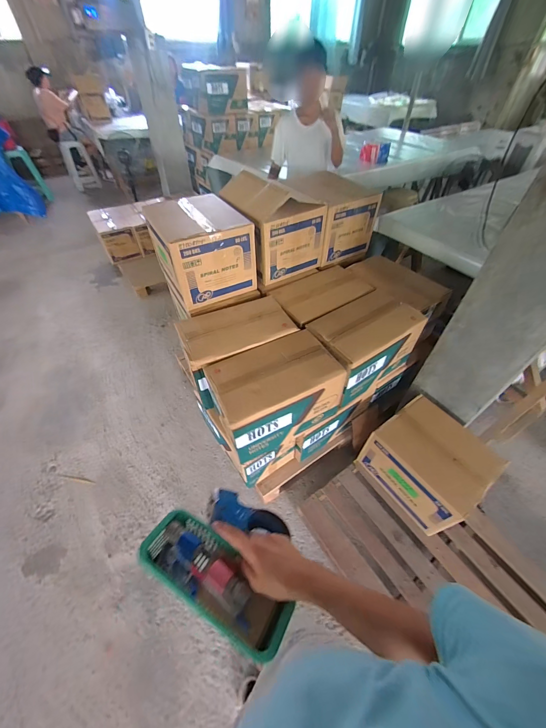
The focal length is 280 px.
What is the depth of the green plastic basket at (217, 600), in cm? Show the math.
Endpoints: (155, 526), (282, 641)
Real span ≈ 25.6 cm
Span in pixels = sqrt((282 - 155)^2 + (641 - 526)^2) = 171 px
Depth = focal length * real span / span in pixels = 280 * 25.6 / 171 = 41.9 cm
